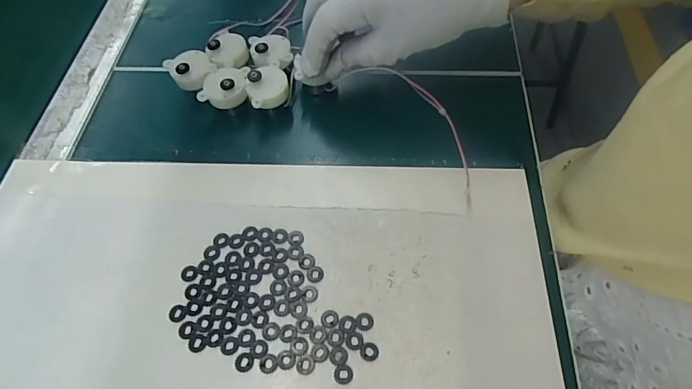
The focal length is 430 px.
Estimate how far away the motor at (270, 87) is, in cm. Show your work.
Endpoints: (267, 65), (267, 109)
Real size ≈ 3.3 cm
Size in the image = 109 - 65 = 44 px
Distance from the camera = focal length · real size / size in the image = 430 · 3.3 / 44 = 32.2 cm
